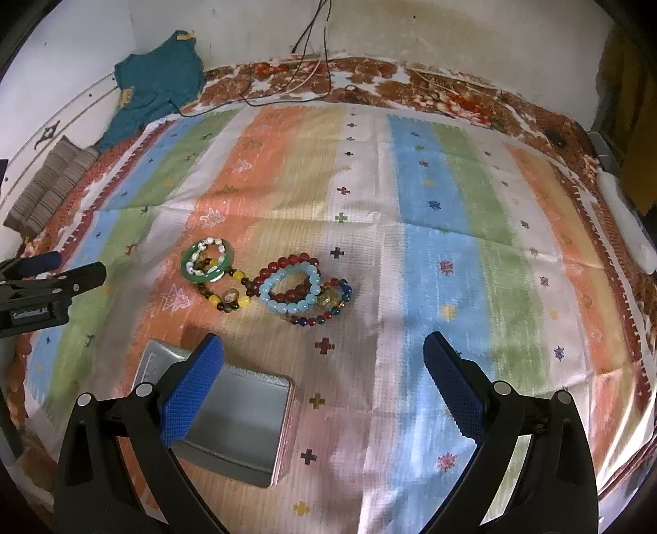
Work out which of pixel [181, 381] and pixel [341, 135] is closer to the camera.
Pixel [181, 381].
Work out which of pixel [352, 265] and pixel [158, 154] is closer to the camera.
Pixel [352, 265].
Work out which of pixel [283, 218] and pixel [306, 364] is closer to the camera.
Pixel [306, 364].
